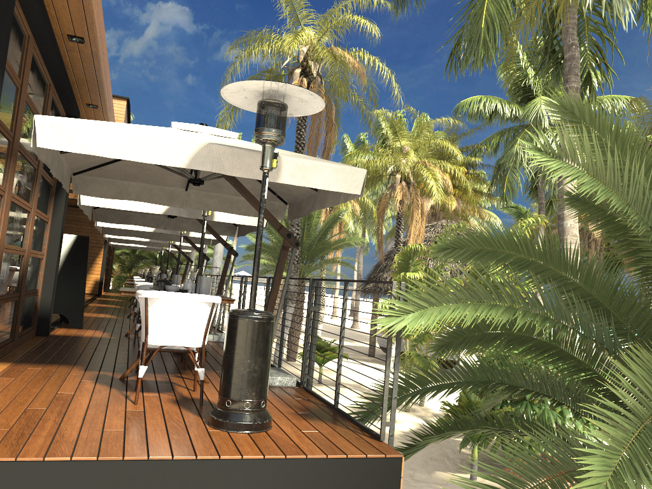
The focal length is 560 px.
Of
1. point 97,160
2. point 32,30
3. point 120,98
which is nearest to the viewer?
point 32,30

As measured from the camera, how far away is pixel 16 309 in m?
5.70

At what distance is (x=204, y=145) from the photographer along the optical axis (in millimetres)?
4069

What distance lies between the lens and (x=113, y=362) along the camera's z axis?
18.2 feet

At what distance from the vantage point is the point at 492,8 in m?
11.0

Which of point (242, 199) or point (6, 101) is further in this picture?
point (242, 199)

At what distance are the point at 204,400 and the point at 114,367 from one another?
5.21 feet

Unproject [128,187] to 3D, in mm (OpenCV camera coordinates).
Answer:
(-2149, -504, 6155)

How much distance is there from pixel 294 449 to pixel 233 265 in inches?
223

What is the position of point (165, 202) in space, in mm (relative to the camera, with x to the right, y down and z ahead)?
(-1777, -350, 6266)

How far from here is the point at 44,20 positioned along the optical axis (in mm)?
4638

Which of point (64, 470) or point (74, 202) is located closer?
point (64, 470)

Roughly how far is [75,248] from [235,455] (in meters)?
6.76

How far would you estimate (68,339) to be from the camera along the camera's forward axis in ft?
22.9

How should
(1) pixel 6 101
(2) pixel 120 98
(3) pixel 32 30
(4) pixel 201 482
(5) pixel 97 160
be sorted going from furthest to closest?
(2) pixel 120 98 > (5) pixel 97 160 > (3) pixel 32 30 > (1) pixel 6 101 > (4) pixel 201 482

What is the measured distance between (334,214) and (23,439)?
17.1 metres

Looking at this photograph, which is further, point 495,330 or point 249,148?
point 495,330

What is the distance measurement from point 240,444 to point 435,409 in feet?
38.1

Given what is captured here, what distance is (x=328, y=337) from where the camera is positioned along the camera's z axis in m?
33.8

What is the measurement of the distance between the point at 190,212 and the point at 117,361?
7.61 feet

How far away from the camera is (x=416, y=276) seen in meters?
12.2

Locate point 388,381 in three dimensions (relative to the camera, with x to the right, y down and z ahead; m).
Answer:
(0.39, 0.92, 3.51)

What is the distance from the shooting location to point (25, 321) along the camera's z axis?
6.37 meters
